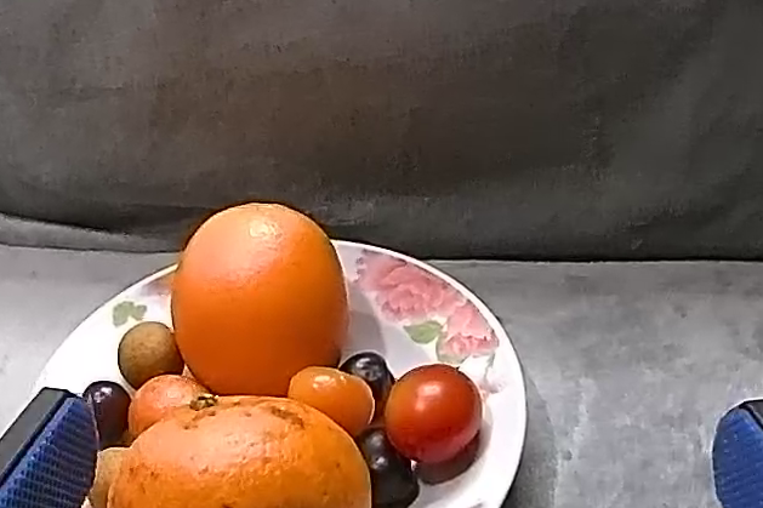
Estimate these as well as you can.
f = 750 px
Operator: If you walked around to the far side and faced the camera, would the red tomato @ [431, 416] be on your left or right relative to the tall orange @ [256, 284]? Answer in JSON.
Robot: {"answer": "left"}
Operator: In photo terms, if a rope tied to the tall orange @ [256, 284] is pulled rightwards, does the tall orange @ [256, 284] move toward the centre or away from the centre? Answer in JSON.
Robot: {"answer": "toward the centre"}
